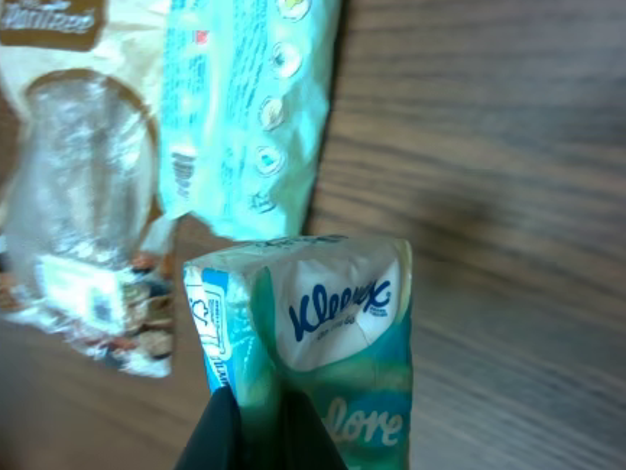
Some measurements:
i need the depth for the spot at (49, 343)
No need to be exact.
The spot at (49, 343) sits about 322 millimetres away.
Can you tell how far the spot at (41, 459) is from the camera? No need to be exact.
359 millimetres, roughly.
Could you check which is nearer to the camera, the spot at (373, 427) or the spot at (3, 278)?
The spot at (373, 427) is nearer the lens.
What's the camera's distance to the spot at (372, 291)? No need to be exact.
Roughly 101 millimetres.
